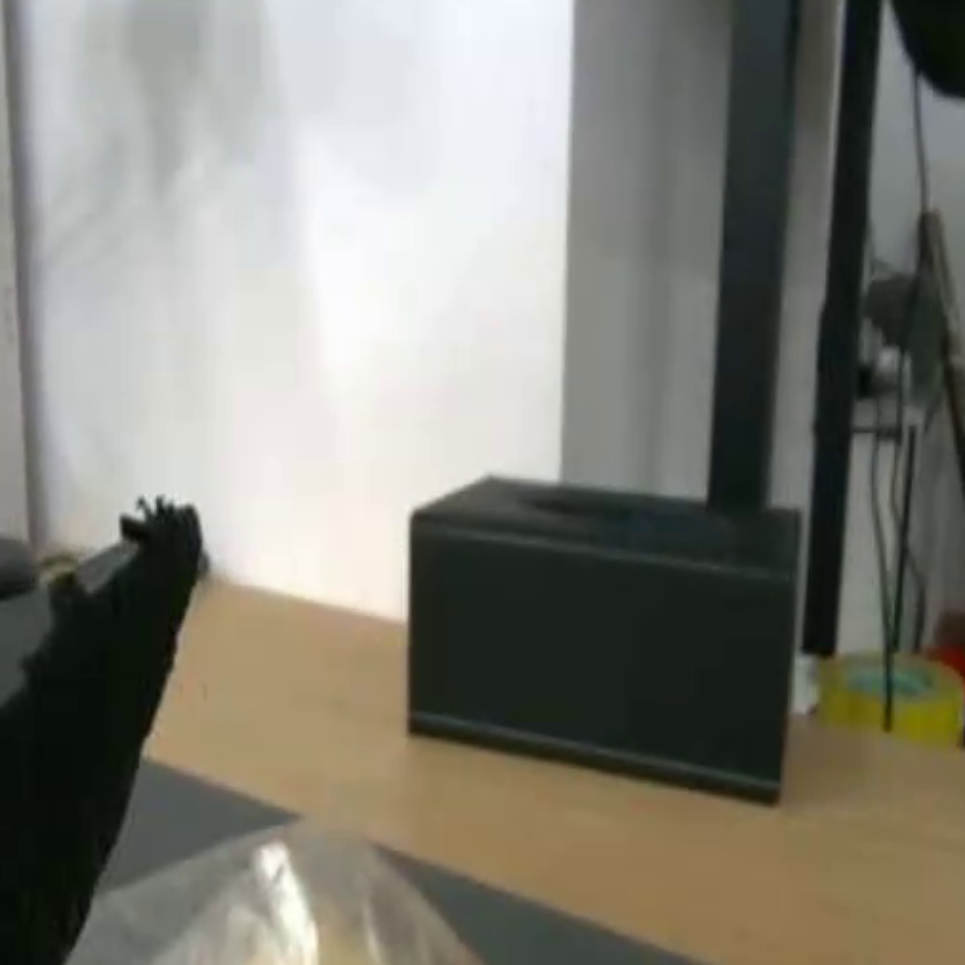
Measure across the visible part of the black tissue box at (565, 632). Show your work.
Actual size ≈ 19.5 cm
Edge pixels: (411, 615), (792, 657)
Size in pixels = sqrt((792 - 411)^2 + (657 - 615)^2) = 383 px
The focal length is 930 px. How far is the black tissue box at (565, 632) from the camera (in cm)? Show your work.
Depth = focal length * actual size / size in pixels = 930 * 19.5 / 383 = 47.3 cm
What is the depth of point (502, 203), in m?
0.62
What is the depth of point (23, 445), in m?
0.83
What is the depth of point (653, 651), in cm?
45.9
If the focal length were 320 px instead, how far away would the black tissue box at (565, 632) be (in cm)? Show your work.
Depth = focal length * actual size / size in pixels = 320 * 19.5 / 383 = 16.3 cm
